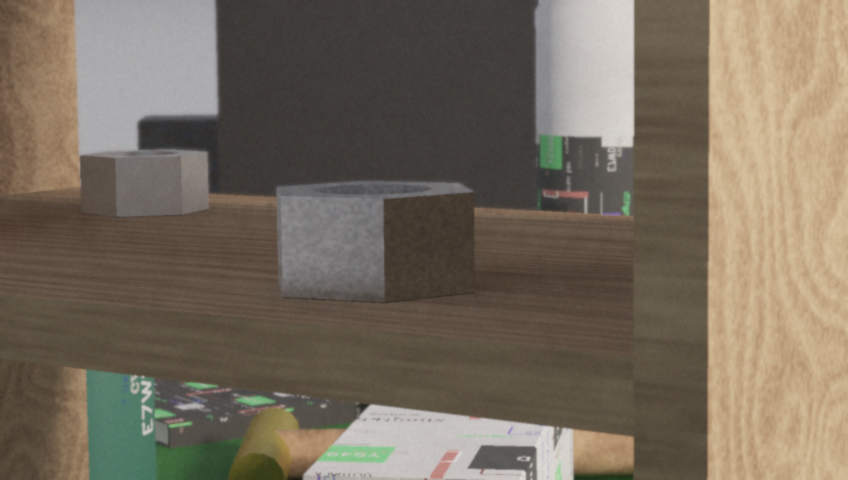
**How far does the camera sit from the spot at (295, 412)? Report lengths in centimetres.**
about 110.2 centimetres

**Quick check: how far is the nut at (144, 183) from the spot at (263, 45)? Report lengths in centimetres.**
about 278.2 centimetres

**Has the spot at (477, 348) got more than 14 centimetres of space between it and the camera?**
yes

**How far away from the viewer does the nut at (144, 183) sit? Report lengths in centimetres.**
about 56.0 centimetres

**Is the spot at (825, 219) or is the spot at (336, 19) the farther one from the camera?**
the spot at (336, 19)

